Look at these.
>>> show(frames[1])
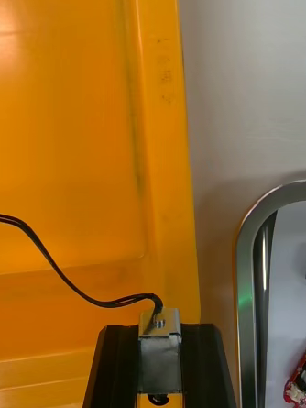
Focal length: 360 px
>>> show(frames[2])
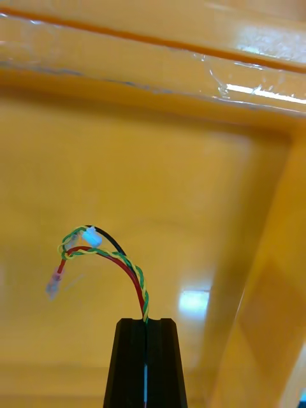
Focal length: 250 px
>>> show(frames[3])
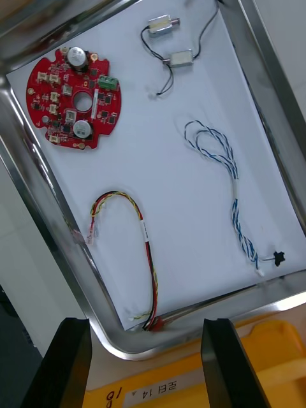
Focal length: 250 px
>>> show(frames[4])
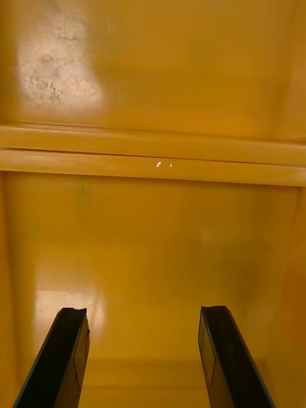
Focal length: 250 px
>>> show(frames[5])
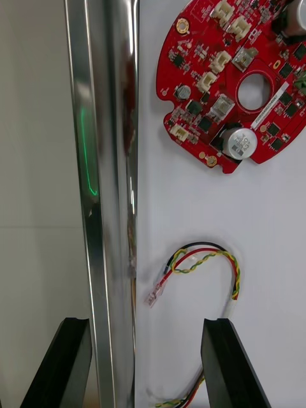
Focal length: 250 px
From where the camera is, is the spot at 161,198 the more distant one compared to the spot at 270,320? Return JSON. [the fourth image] {"estimate": false}
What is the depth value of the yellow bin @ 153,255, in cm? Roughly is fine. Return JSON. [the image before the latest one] {"estimate_cm": 27}
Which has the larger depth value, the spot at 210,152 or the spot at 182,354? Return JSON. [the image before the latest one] {"estimate": "spot at 182,354"}
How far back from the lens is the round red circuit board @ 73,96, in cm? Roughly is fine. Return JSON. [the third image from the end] {"estimate_cm": 24}
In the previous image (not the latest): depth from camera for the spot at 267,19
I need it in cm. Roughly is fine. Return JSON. {"estimate_cm": 22}
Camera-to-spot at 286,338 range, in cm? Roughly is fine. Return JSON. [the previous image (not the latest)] {"estimate_cm": 27}
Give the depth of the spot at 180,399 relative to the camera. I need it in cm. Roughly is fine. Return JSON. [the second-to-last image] {"estimate_cm": 30}
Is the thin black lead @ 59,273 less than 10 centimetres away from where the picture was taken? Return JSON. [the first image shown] {"estimate": false}
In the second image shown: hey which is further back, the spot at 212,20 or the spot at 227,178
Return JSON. {"estimate": "spot at 227,178"}
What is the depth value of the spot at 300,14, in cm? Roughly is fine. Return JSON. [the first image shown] {"estimate_cm": 18}
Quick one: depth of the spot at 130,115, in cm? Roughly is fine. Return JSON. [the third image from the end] {"estimate_cm": 25}
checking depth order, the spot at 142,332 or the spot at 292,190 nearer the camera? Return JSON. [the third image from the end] {"estimate": "spot at 292,190"}
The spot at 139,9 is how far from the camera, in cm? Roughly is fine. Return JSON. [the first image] {"estimate_cm": 12}
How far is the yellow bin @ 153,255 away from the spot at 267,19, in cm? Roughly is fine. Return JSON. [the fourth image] {"estimate_cm": 25}
